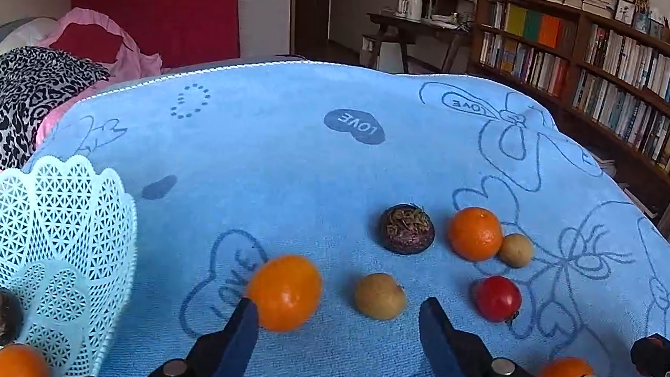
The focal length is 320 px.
If y grows downward from the top of the photo, does the dark fruit seen at column 405, row 228 have a bigger y than the orange seen at column 285, row 288? No.
Tap the orange seen at column 285, row 288 on its right side, camera view. Does the orange seen at column 285, row 288 end up closer or farther, relative to the dark fruit seen at column 405, row 228? Farther.
If you spun the picture half a turn, which of the orange seen at column 285, row 288 or the dark fruit seen at column 405, row 228 would sit lower in the frame? The dark fruit.
